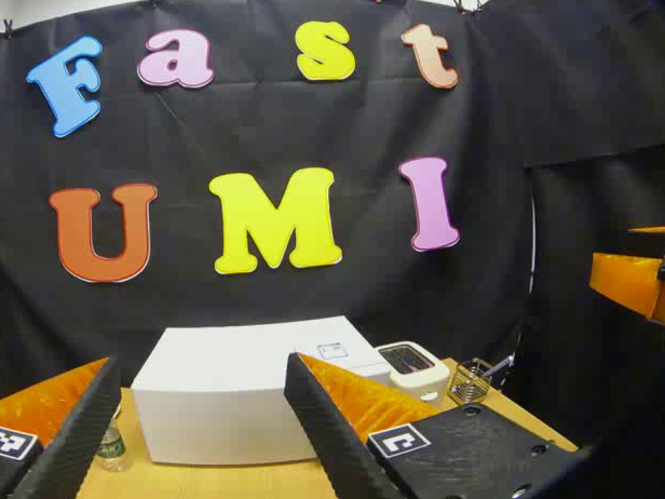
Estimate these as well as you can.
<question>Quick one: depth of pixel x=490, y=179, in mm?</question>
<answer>About 999 millimeters.</answer>
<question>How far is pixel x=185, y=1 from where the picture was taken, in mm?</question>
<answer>Looks like 714 millimeters.</answer>
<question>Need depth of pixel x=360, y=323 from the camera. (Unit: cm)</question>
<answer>Somewhere near 94.7 centimeters.</answer>
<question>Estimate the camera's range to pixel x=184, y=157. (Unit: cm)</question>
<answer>77.1 centimeters, roughly.</answer>
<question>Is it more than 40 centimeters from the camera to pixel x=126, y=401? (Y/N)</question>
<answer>Y</answer>
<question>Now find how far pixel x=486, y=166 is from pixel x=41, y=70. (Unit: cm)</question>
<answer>Estimated: 138.7 centimeters.</answer>
